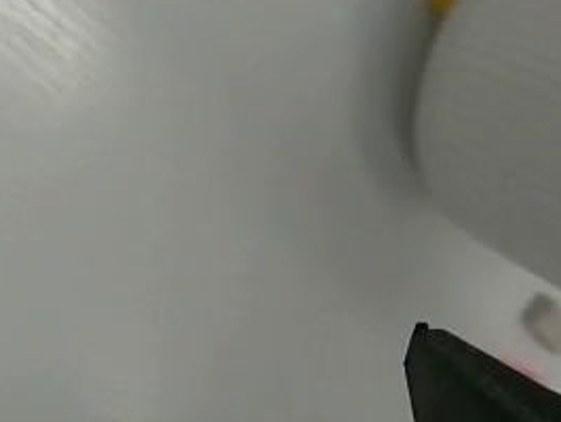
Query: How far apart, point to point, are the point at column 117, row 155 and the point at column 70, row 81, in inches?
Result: 1.2in
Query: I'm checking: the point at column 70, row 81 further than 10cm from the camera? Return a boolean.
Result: true
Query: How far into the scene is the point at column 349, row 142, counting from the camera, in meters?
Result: 0.329m
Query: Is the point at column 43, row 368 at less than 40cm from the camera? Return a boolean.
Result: true
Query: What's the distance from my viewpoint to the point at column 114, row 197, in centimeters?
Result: 26.8cm
